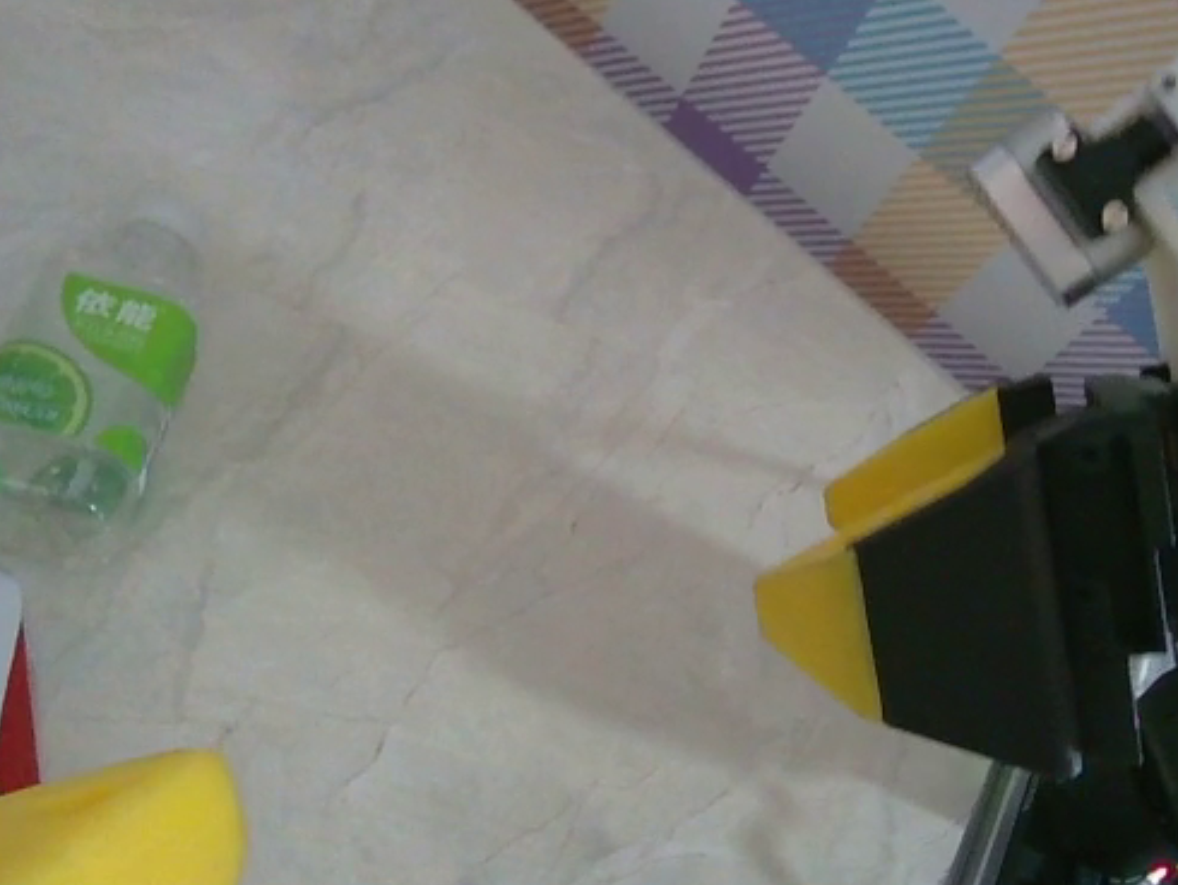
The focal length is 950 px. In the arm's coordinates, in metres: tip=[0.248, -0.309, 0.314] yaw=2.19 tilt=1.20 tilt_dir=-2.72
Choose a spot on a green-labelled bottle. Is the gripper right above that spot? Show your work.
Green-labelled bottle: at (70, 383)
Where the gripper would land: below the image
Error right in the image ≈ -0.135 m
Error up in the image ≈ 0.195 m
Image right, in the arm's axes = (cos(yaw), sin(yaw)) = (cos(2.19), sin(2.19)) = (-0.580, 0.814)
Image up, in the arm's axes = (-sin(yaw), cos(yaw)) = (-0.814, -0.580)
Move = error right × image right + error up × image up = -0.135 × (-0.580, 0.814) + 0.195 × (-0.814, -0.580) = (-0.080, -0.223) m
Target = tip + move = (0.248, -0.309) + (-0.080, -0.223) = (0.168, -0.532) m
Length of the move = √((-0.080)² + (-0.223)²) = 0.237 m
Lined up (within 0.02 m)? 0.237 ≥ 0.02, so no
